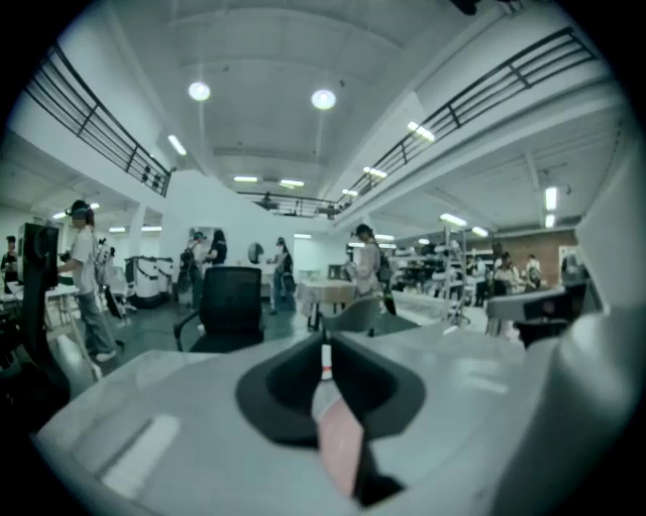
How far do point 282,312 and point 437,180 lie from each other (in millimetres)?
3665

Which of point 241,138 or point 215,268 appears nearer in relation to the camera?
point 215,268

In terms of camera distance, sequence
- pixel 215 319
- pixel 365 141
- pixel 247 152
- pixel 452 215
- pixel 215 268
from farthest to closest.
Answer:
pixel 247 152 > pixel 365 141 > pixel 452 215 > pixel 215 268 > pixel 215 319

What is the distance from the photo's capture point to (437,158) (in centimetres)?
170.8

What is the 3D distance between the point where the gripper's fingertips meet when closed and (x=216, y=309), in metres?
1.193

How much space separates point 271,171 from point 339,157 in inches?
139.35

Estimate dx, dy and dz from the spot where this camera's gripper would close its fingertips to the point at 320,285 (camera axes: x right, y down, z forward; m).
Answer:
(-0.059, 0.284, 1.703)

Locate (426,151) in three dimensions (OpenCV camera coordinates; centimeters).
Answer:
(159.6, -167.5, 182.1)

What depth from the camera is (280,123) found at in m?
4.053

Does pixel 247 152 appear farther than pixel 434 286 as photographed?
Yes

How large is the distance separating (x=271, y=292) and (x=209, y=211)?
2.569m

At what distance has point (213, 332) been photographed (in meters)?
0.911

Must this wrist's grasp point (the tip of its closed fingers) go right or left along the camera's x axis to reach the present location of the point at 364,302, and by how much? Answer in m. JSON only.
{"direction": "right", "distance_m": 0.256}

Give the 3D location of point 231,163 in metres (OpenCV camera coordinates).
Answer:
(-4.304, -4.377, 5.699)

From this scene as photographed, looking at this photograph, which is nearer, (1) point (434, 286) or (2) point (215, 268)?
(2) point (215, 268)

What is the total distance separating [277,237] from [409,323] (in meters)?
3.598

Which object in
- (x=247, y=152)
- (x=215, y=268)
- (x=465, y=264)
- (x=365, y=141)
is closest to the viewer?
(x=215, y=268)

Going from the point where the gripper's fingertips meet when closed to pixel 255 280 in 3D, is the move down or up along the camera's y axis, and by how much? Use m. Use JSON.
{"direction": "down", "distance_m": 0.127}

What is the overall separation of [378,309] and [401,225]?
15.008ft

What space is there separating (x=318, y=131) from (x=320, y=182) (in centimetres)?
334.3

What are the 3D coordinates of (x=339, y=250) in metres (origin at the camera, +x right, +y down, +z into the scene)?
(0.657, -0.331, 6.609)

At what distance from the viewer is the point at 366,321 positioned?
1.004 meters

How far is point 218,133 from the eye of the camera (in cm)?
390.9

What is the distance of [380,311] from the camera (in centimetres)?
109.5

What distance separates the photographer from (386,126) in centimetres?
337.2

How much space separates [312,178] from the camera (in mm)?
7612

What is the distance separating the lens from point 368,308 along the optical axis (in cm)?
99.1
